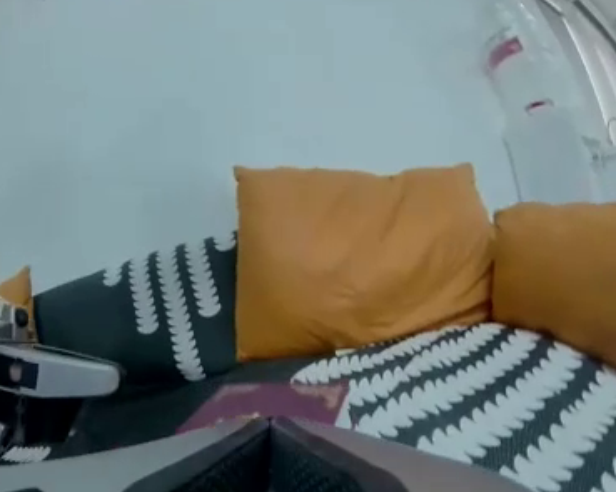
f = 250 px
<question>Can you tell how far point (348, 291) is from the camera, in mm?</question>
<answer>413 mm</answer>
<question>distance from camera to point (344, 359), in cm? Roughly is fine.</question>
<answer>37 cm</answer>
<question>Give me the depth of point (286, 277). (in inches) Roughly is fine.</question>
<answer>17 in</answer>
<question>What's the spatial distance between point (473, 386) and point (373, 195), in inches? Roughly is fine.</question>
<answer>14 in</answer>
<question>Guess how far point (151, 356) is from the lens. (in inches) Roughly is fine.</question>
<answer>16 in</answer>
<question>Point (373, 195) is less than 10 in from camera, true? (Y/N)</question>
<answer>N</answer>
